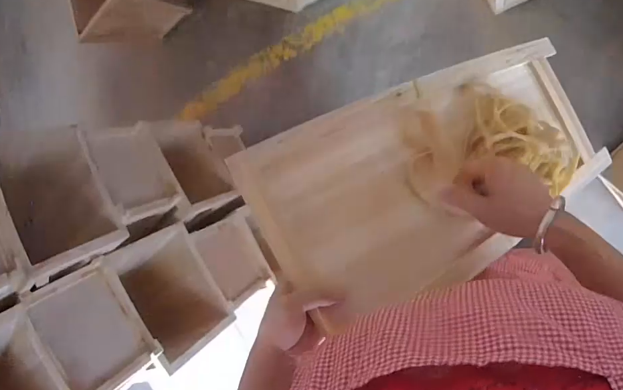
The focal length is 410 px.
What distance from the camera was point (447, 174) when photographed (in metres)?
0.447

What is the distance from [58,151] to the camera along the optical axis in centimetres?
66.2

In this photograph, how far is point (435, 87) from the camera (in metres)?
0.460

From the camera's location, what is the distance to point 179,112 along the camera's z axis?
5.028 ft

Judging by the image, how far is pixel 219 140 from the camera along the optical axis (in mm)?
1164

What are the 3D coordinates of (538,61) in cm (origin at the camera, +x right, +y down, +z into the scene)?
(29.5, -18.6, 47.4)

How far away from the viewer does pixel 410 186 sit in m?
0.444

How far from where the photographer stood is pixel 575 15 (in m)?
0.955

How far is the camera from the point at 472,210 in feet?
1.365

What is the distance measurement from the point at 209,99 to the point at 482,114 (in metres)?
1.224

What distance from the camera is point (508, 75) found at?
18.59 inches

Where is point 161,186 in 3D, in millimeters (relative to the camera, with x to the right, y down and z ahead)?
(-340, -21, 882)

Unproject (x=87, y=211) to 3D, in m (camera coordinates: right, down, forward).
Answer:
(-0.435, 0.026, 0.705)
